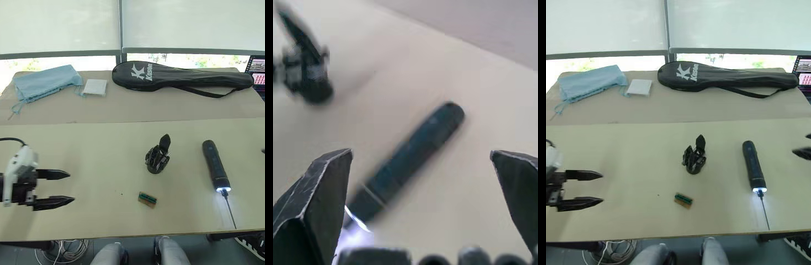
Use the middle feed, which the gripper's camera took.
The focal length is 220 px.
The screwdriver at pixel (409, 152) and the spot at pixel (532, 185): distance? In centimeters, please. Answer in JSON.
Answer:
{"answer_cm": 16.7}
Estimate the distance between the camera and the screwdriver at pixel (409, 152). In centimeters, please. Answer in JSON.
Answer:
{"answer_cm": 23.5}
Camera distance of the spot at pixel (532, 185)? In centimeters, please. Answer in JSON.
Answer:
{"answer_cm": 7.2}
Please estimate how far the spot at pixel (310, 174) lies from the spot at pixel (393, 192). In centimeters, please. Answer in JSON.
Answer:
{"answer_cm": 16.0}
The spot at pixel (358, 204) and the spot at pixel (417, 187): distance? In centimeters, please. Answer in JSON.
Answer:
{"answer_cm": 6.3}
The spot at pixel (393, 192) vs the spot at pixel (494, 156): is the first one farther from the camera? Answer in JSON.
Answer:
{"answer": true}
